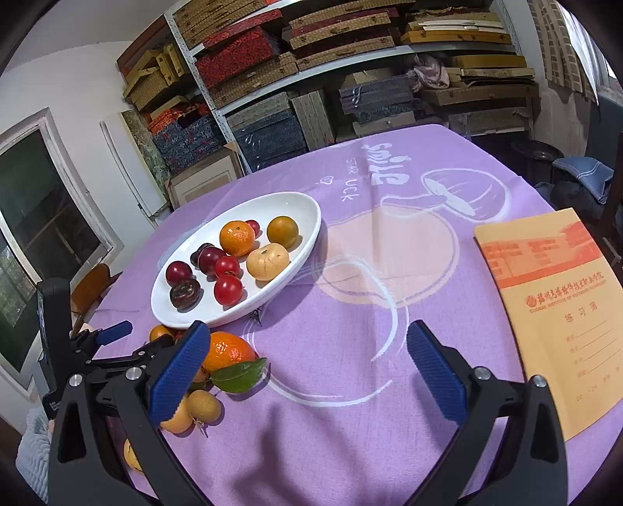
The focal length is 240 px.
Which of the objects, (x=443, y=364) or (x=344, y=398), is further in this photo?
(x=344, y=398)

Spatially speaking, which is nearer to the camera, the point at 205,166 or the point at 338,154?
the point at 338,154

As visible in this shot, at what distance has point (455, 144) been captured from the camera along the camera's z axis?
38.3cm

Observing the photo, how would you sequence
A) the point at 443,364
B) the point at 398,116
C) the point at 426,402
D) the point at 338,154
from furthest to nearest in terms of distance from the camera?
the point at 398,116 → the point at 338,154 → the point at 426,402 → the point at 443,364

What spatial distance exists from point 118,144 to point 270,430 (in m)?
1.802

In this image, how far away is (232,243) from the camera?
291 mm

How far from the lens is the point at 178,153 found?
143.5 cm

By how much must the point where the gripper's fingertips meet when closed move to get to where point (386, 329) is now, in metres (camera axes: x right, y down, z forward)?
(0.059, 0.020, 0.043)

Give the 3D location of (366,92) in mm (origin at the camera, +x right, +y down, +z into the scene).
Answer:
(309, -865, 1017)

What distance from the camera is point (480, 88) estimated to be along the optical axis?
0.734 m

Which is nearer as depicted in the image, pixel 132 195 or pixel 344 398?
pixel 344 398

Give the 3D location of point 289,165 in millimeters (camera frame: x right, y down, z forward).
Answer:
(-51, -251, 625)

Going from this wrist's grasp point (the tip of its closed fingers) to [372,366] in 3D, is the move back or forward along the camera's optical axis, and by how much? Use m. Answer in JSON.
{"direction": "forward", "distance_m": 0.024}

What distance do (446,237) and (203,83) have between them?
1487 millimetres

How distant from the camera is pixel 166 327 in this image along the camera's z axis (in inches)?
8.96

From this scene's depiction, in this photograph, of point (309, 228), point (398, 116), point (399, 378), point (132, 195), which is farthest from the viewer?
point (132, 195)

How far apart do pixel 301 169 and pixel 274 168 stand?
148mm

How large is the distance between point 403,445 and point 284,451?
0.262ft

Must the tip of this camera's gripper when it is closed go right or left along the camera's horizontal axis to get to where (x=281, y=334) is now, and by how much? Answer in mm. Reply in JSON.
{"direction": "left", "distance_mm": 24}

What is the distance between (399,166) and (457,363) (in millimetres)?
380

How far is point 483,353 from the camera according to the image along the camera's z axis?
0.123 meters

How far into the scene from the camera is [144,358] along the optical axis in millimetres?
166

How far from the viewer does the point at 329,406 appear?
0.142 metres

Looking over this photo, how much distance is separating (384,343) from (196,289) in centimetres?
22.2

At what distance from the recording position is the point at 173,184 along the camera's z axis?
56.68 inches

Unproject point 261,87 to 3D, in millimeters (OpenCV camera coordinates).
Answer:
(-250, -922, 1056)

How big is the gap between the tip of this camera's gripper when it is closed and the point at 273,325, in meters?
0.100
